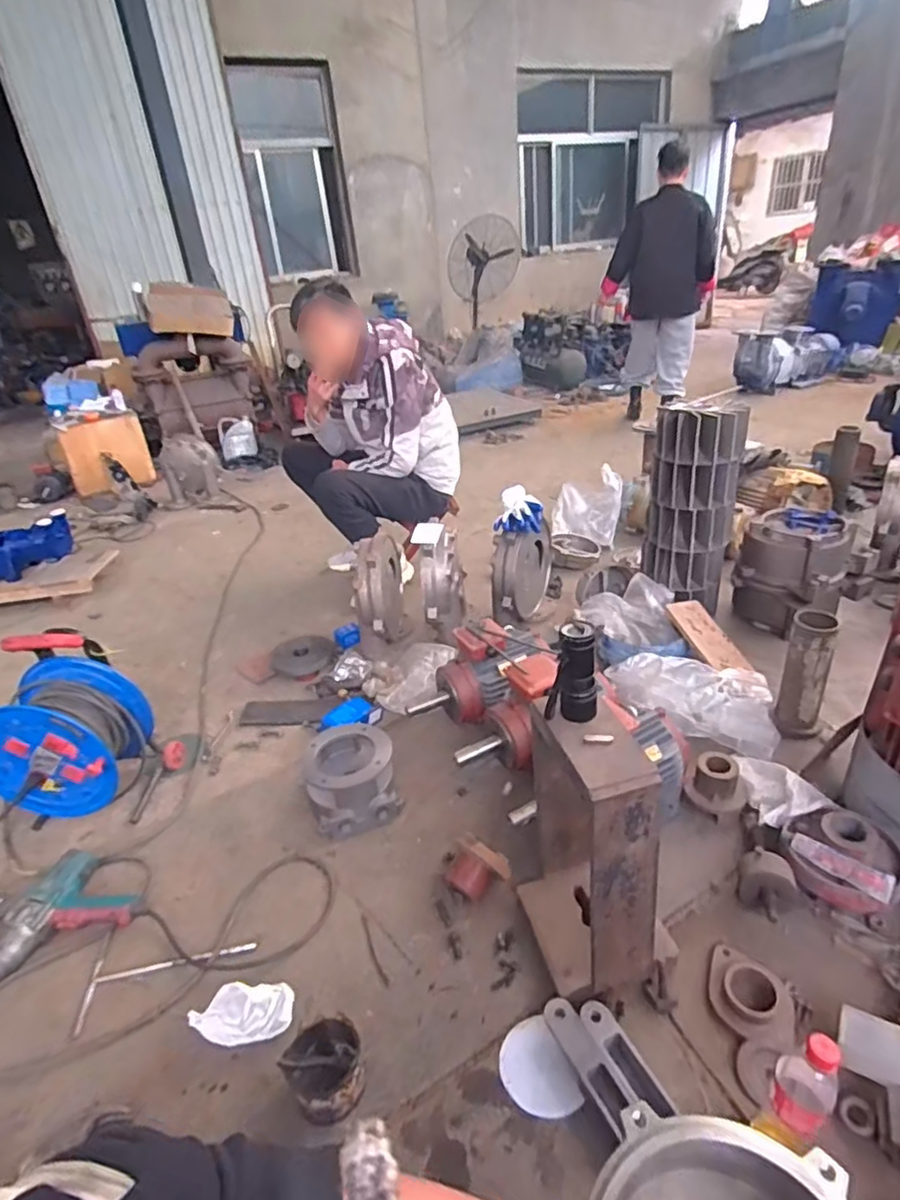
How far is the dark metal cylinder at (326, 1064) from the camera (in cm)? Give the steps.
Edge pixels: (325, 1016), (325, 1126)
Actual size ≈ 15.4 cm
Size in the image = 1126 − 1016 = 110 px
Focal length ≈ 620 px
Depth = focal length × actual size / size in the image = 620 × 15.4 / 110 = 86.8 cm
